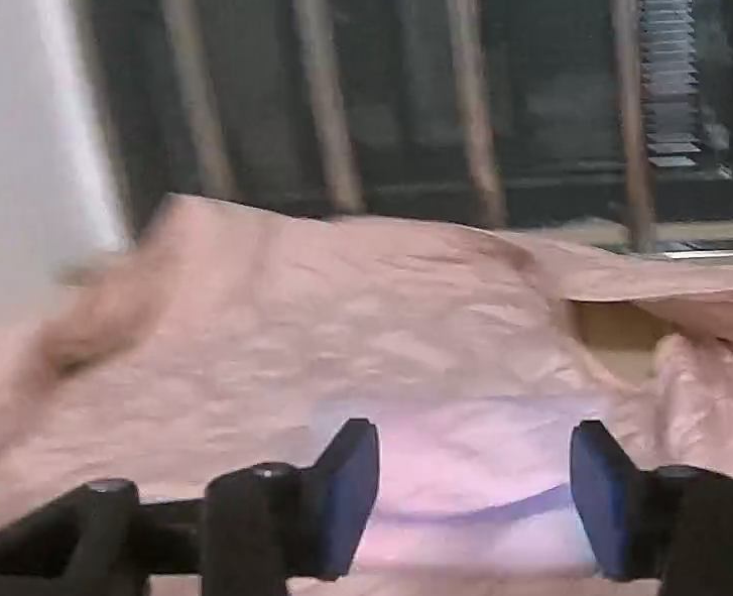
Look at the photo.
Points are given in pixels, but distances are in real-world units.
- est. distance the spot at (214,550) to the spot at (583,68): 58.5 cm
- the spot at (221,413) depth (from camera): 49.1 cm
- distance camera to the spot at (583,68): 58.4 cm
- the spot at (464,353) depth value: 49.9 cm
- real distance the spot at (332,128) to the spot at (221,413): 28.6 cm
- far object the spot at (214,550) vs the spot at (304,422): The spot at (304,422)
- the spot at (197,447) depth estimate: 46.2 cm
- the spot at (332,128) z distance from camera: 65.4 cm
